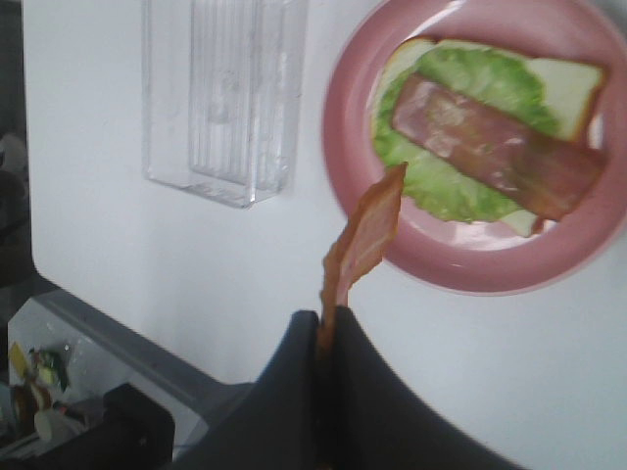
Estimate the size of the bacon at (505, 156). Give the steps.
Actual size ≈ 12.5 cm
Edge pixels: (395, 109), (587, 192)
Apparent size = √((587 - 395)² + (192 - 109)²) = 209 px
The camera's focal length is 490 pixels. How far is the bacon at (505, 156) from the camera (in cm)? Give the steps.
Depth = focal length × actual size / apparent size = 490 × 12.5 / 209 = 29.3 cm
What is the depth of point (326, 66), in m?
0.391
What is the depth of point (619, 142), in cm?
28.3
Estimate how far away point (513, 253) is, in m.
0.324
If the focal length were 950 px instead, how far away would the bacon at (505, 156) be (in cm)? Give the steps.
Depth = focal length × actual size / apparent size = 950 × 12.5 / 209 = 56.8 cm
